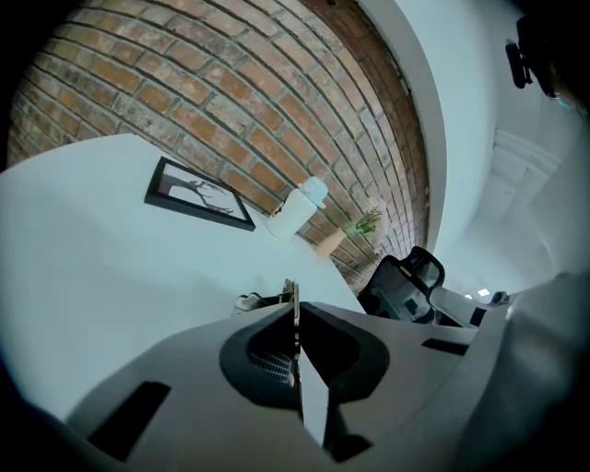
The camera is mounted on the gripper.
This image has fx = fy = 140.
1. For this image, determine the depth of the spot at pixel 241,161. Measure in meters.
approx. 0.311 meters
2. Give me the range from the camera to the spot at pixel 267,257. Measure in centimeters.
approx. 26.1 centimeters
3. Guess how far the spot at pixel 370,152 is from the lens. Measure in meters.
approx. 0.400 meters
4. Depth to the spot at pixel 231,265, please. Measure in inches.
approx. 7.1 inches
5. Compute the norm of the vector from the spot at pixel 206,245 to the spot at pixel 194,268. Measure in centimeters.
approx. 4.3 centimeters
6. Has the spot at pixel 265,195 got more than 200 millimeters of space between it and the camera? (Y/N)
Y
